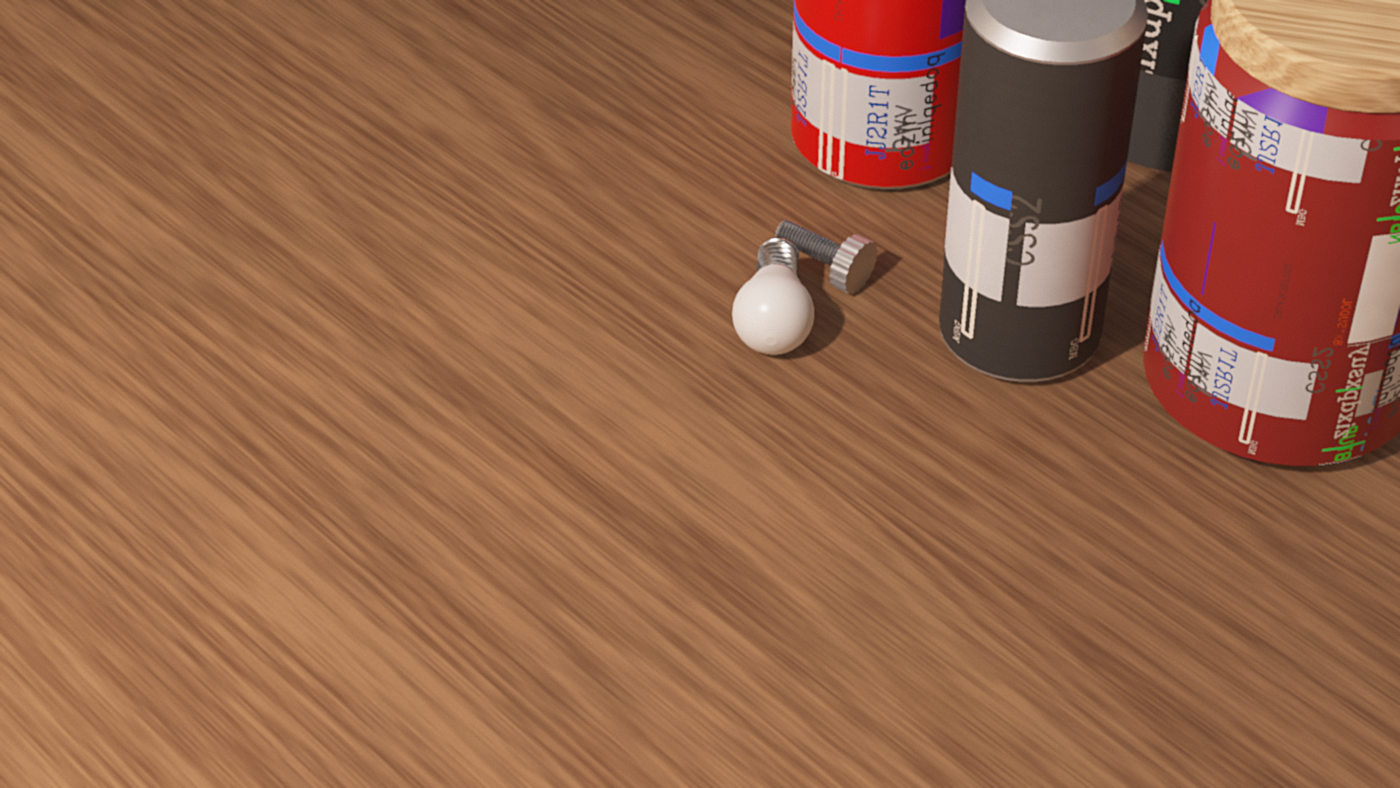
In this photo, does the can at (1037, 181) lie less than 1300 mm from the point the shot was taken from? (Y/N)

Y.

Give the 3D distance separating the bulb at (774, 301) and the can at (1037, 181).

100 mm.

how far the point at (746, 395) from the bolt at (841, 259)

60 mm.

